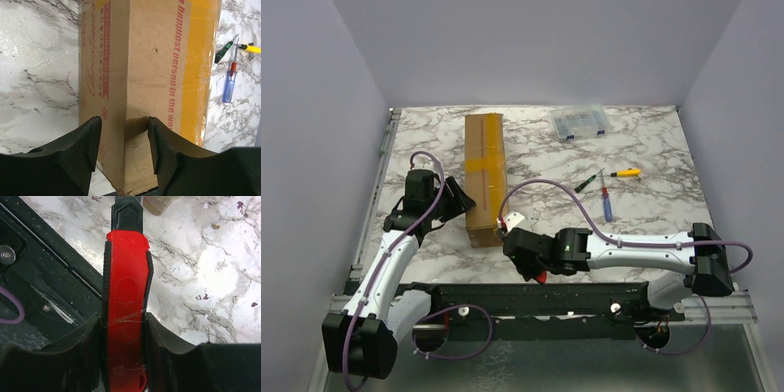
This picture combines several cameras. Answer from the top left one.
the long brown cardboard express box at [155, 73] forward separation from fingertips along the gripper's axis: 2.9 centimetres
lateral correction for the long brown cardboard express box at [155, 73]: Right
